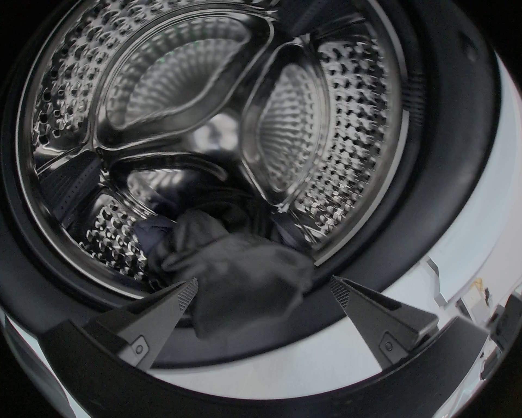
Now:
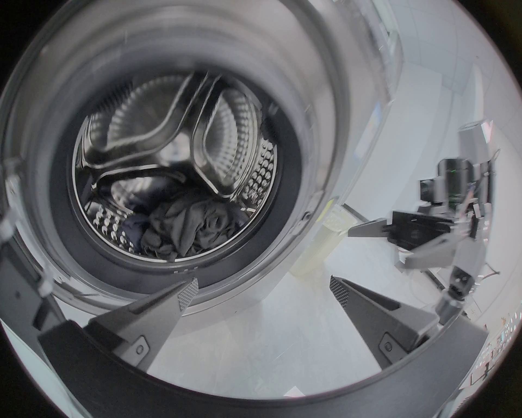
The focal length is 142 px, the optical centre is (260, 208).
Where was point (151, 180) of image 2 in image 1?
[182, 173]
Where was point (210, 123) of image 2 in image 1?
[267, 105]
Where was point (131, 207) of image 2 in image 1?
[152, 206]
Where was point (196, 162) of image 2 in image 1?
[245, 154]
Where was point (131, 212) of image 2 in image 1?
[151, 213]
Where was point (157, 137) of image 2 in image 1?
[193, 112]
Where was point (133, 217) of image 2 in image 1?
[152, 219]
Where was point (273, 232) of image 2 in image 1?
[370, 279]
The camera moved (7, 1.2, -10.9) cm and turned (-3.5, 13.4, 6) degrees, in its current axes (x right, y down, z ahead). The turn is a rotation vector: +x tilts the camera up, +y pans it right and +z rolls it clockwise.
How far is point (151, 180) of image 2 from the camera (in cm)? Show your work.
Same point in image 1: (182, 173)
Lens distortion: too large to triangulate
Estimated depth ≈ 31.4 cm
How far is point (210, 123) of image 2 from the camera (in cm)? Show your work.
Same point in image 1: (267, 105)
Lens distortion: too large to triangulate
Estimated depth ≈ 31.3 cm
